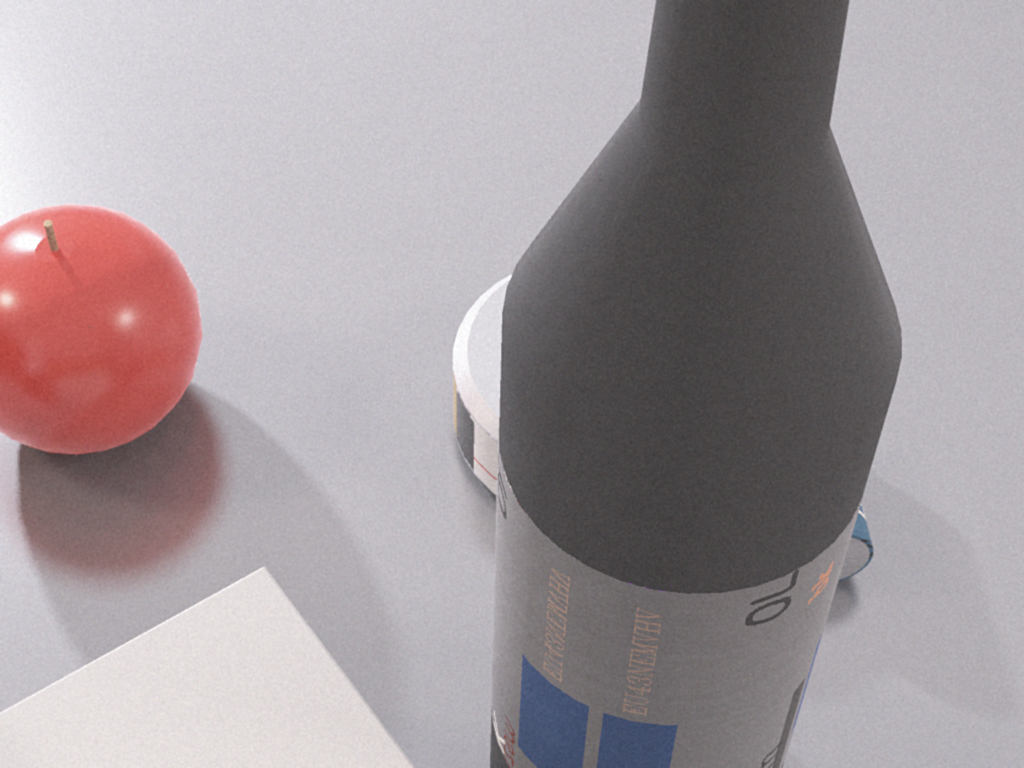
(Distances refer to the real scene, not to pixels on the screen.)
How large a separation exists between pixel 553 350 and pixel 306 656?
14.3cm

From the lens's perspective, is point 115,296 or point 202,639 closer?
point 202,639

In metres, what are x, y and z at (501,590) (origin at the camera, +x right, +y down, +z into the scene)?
(-0.002, 0.045, 0.394)

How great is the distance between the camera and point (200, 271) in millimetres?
599

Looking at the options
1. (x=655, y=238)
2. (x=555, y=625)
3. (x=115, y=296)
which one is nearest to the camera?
(x=655, y=238)

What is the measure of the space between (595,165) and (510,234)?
298mm

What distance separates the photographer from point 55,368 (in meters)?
0.500

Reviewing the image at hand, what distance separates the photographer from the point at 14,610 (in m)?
0.513

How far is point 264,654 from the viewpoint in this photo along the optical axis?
1.414 feet

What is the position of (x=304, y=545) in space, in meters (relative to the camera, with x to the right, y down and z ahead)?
(-0.061, 0.048, 0.529)

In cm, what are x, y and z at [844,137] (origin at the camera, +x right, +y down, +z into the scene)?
(12.0, -8.9, 64.7)

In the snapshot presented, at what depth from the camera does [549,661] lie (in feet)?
1.258

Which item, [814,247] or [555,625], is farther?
[555,625]

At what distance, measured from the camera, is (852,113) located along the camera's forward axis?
2.151 ft

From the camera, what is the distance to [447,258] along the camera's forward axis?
605 millimetres

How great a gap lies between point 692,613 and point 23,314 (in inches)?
9.33

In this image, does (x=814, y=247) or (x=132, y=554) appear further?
(x=132, y=554)

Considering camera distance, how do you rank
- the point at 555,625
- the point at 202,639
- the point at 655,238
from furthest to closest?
the point at 202,639 > the point at 555,625 > the point at 655,238

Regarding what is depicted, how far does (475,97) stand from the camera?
657 mm

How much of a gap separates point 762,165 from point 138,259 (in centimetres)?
27.1

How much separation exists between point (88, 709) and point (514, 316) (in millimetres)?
160

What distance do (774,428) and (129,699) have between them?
7.37 inches

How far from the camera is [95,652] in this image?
0.505 metres
